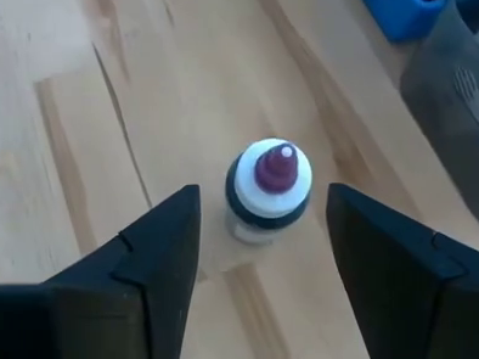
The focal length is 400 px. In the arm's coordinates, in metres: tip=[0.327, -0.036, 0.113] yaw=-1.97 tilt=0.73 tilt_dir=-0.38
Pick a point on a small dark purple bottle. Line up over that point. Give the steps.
Small dark purple bottle: pixel (266, 191)
Going straight down, the gripper lands at: (264, 227)
Error right in the picture ≈ 0.000 m
Error up in the picture ≈ 0.010 m
Picture right, in the arm's axes = (cos(yaw), sin(yaw)) = (cos(-1.97), sin(-1.97)) = (-0.389, -0.921)
Picture up, in the arm's axes = (-sin(yaw), cos(yaw)) = (0.921, -0.389)
Move = error right × picture right + error up × picture up = 0.000 × (-0.389, -0.921) + 0.010 × (0.921, -0.389) = (0.009, -0.004) m
New position = tip + move = (0.327, -0.036) + (0.009, -0.004) = (0.336, -0.040) m
Length of the move = √(0.009² + (-0.004)²) = 0.010 m
Lined up to begin with (within 0.02 m)? 0.010 < 0.02, so yes
